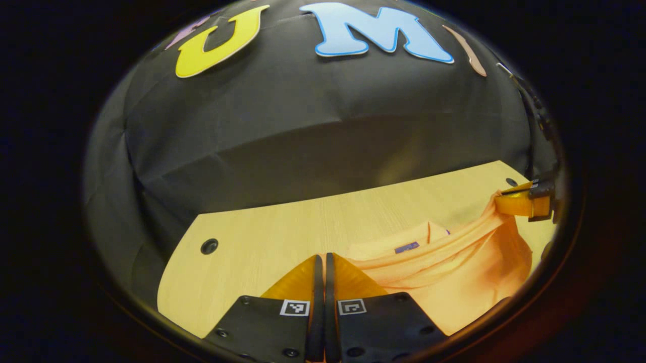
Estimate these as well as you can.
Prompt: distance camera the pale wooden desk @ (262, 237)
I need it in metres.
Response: 0.293

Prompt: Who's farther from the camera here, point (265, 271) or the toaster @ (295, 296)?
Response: Not in this picture.

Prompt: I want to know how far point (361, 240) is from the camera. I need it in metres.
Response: 0.247

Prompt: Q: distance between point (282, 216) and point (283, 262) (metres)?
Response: 0.137

